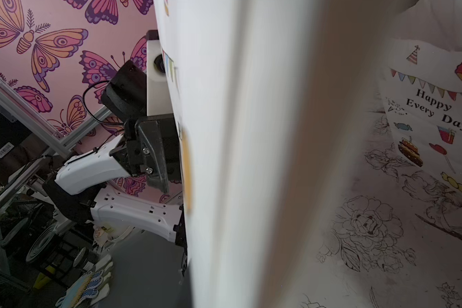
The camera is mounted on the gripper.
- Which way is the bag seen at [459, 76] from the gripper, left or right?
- right
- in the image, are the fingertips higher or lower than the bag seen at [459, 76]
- lower
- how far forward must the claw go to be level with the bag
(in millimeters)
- ~202mm
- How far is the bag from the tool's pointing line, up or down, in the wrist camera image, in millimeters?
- up: 27mm
